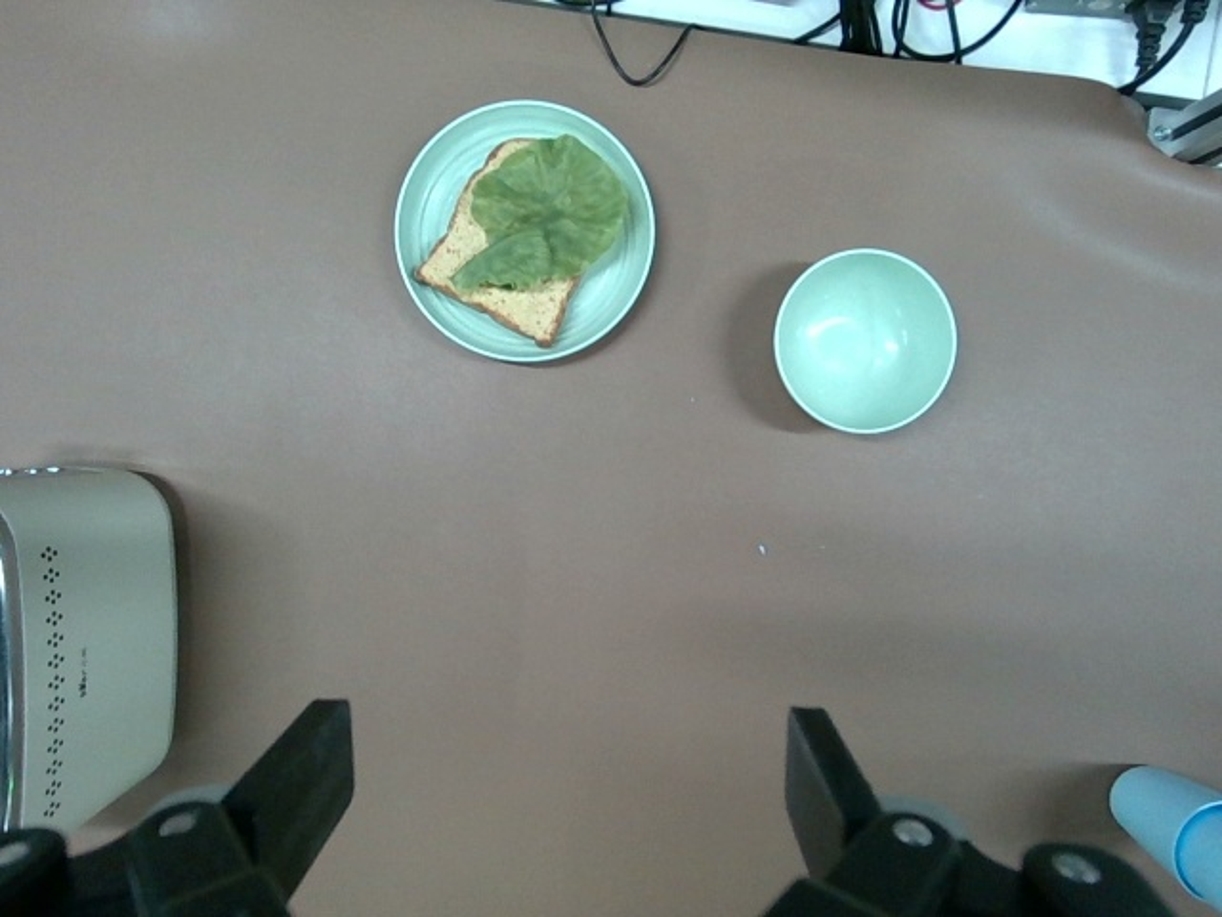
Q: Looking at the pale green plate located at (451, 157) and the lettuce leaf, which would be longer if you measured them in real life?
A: The pale green plate.
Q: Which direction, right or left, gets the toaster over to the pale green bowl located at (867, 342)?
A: Right.
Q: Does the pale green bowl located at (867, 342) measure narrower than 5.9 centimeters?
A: Nope.
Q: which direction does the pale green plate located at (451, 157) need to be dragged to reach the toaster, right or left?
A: Left.
